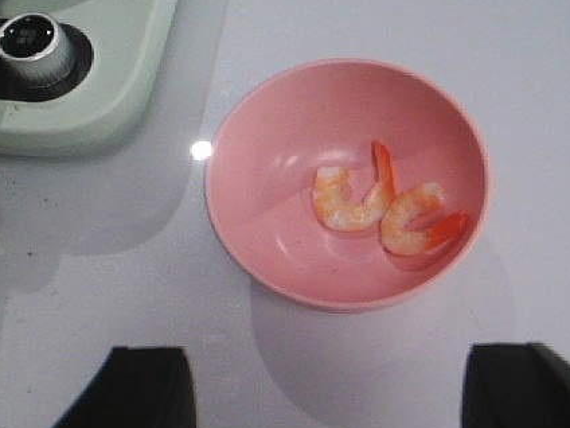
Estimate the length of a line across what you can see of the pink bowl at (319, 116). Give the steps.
True span ≈ 13.3 cm
Edge pixels: (206, 185), (488, 185)
Span in the image = 488 - 206 = 282 px
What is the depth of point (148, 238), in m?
0.367
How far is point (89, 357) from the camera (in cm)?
33.9
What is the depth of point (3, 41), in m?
0.328
